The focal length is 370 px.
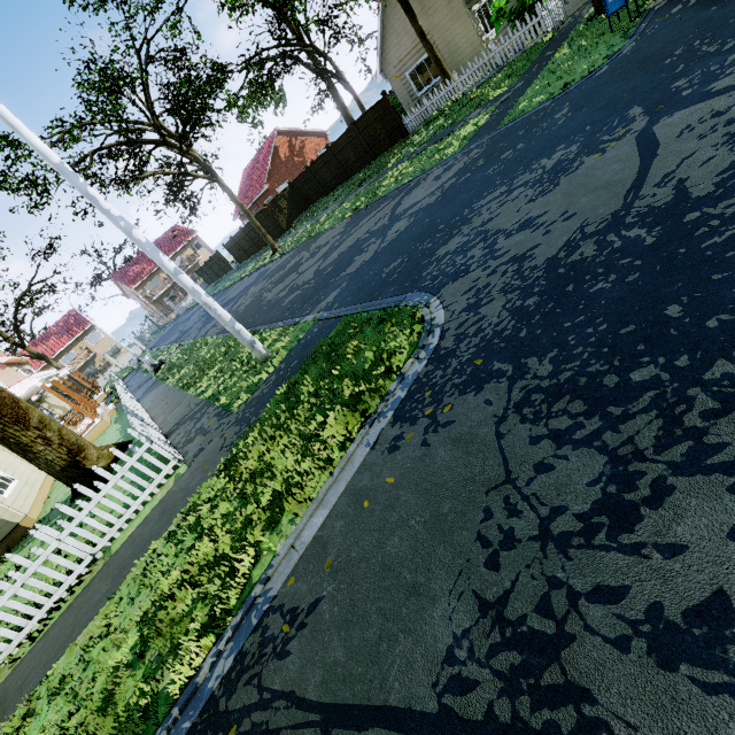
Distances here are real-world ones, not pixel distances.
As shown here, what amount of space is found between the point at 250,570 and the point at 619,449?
3.46m

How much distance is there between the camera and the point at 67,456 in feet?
31.2

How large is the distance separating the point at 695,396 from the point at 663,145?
12.6 feet

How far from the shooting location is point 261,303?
48.3ft

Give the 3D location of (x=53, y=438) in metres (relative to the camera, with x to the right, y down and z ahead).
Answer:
(-8.02, 1.80, 9.38)

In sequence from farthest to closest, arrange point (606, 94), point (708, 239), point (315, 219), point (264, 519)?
point (315, 219) > point (606, 94) > point (264, 519) > point (708, 239)

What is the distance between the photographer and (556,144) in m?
6.55

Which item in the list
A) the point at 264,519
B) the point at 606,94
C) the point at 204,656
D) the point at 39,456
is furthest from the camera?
the point at 39,456

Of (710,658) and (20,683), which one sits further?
(20,683)

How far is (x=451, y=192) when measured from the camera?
8.59 metres

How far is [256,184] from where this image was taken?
1511 inches

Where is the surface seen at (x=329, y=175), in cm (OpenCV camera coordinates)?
(-274, -1370, 2617)

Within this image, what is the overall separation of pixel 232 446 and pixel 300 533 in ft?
9.21

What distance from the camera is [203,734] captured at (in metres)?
2.82

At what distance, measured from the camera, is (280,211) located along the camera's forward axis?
2892 cm

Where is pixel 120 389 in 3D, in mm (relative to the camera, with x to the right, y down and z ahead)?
(-10465, 947, 15539)

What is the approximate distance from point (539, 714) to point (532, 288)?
3.57m

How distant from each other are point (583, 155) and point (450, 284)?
284 centimetres

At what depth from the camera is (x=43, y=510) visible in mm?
12180

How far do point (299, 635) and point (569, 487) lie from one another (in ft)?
7.61

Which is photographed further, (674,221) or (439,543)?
(674,221)

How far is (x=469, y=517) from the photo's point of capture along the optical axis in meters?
2.66
